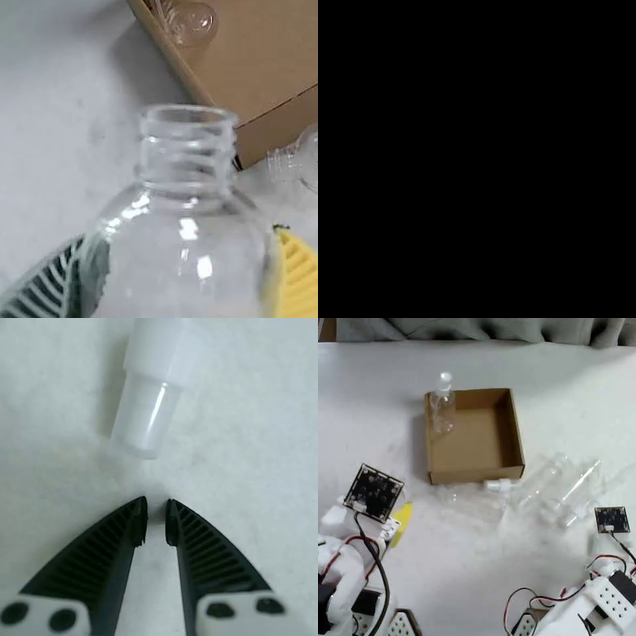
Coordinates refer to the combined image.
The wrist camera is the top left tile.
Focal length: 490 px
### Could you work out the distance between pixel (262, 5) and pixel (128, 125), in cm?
12.9 cm

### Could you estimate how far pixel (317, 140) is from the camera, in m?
0.285 m

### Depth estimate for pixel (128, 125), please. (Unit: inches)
13.2 in

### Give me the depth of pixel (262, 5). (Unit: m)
0.352 m

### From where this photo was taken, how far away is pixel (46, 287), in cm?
10.2 cm

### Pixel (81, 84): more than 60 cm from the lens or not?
no

